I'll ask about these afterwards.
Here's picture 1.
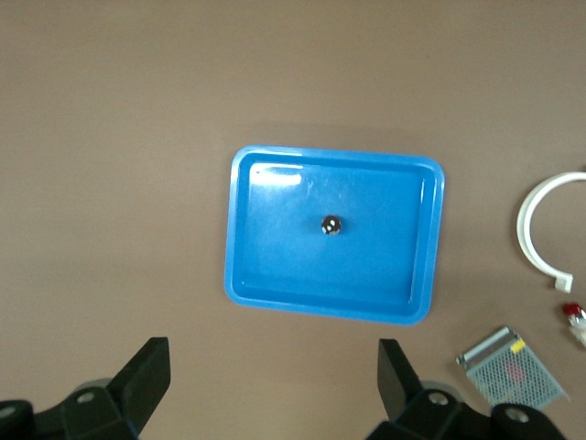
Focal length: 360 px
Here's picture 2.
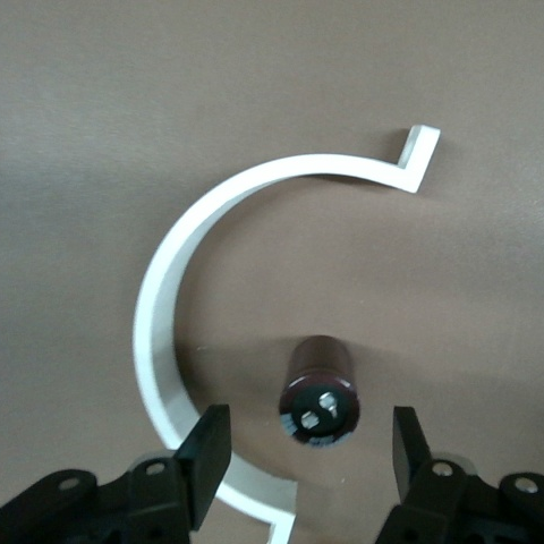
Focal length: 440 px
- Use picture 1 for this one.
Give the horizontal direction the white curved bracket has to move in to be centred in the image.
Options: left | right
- left
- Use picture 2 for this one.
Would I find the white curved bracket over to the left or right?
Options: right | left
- left
